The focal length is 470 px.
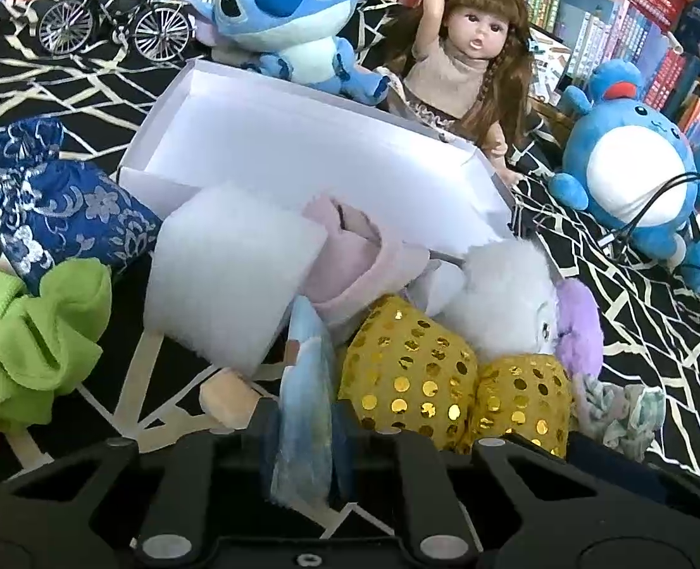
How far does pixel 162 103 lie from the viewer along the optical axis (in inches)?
11.63

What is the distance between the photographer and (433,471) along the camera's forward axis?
0.083 metres

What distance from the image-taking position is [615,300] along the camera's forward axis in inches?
16.46

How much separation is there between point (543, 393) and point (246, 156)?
0.833 ft

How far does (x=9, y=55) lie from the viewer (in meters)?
0.351

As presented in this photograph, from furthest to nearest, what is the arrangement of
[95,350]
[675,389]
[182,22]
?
[182,22]
[675,389]
[95,350]

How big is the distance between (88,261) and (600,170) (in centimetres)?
57.2

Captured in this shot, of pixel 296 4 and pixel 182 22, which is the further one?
pixel 182 22

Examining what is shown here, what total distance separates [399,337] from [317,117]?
292 mm

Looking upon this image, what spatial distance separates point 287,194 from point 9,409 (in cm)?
22.9

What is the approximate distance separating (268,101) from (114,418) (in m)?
0.334

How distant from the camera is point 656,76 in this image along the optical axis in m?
0.631

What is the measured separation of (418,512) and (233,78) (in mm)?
411

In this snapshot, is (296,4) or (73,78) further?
(296,4)

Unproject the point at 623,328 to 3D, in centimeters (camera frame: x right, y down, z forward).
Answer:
(25.0, 3.8, 37.9)

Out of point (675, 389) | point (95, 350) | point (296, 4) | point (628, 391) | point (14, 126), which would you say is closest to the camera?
point (95, 350)

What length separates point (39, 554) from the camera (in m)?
0.047

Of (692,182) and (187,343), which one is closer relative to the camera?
(187,343)

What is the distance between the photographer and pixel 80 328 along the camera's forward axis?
126 millimetres

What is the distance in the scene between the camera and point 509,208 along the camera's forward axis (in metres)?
0.394

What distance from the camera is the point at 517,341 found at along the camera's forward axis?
230 mm

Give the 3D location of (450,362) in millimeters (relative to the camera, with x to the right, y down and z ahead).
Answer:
(41, 31, 188)

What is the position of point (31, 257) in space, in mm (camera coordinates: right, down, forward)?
(-127, -12, 159)
